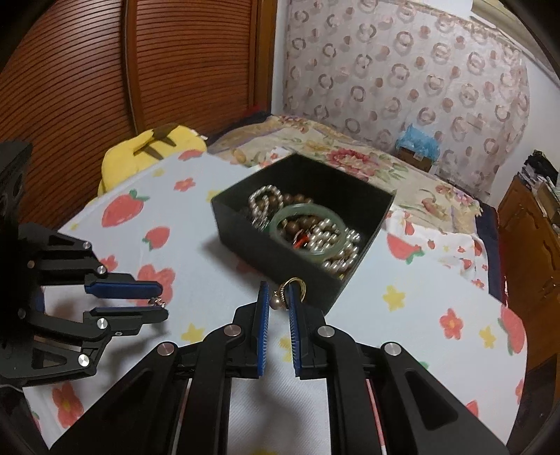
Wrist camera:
In camera coordinates, the bed at (315, 140) has a depth of 44.0 inches.
When the point at (172, 261) and the pearl at (276, 301) are compared by camera distance, the farther is the point at (172, 261).
Along the camera's viewing axis, the point at (143, 253) is 8.1 inches out.
The distance from the camera to the point at (245, 104) exceeds that to the yellow plush at (154, 154) by 21.1 inches.
The distance between the lens and the point at (358, 335) is 6.1 inches.
A string stretched from the bed at (315, 140) to the pearl at (276, 301) would measure 46.0 inches.
